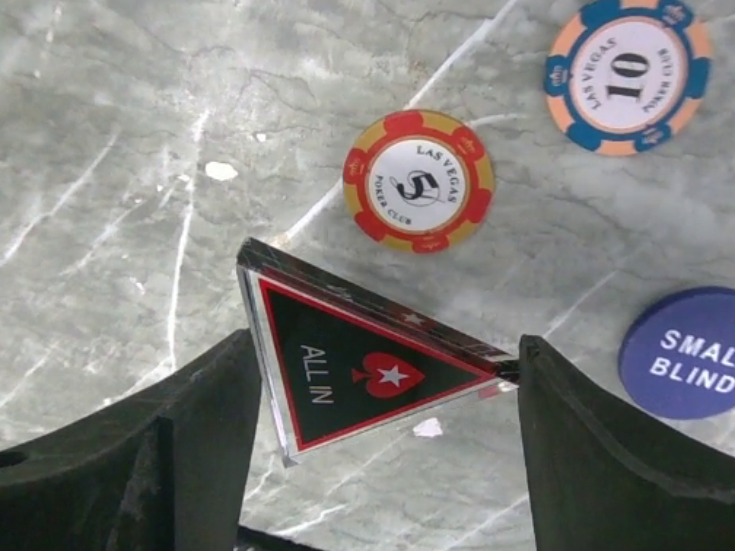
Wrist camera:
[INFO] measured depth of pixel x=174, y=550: 9.5 centimetres
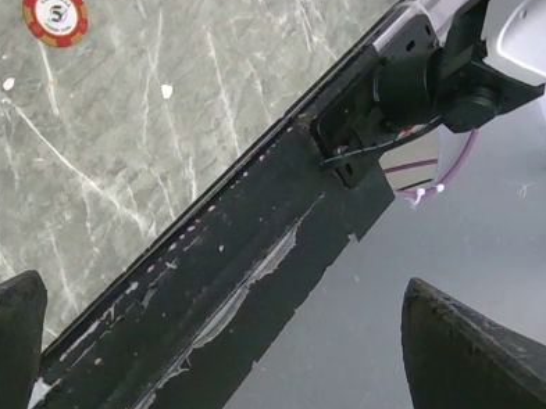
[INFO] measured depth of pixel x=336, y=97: 51.3 centimetres
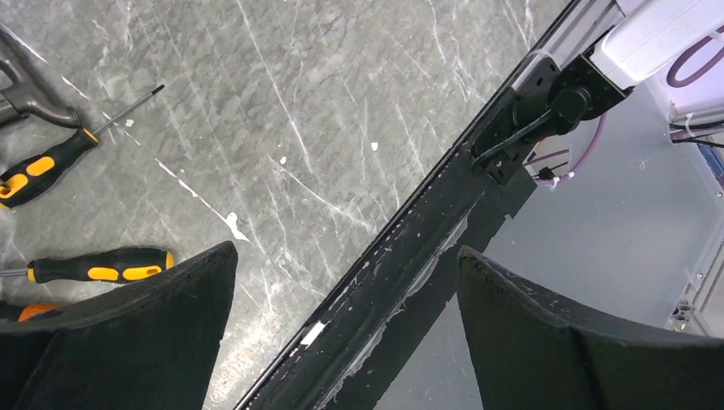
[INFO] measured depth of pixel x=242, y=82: 37.2 centimetres
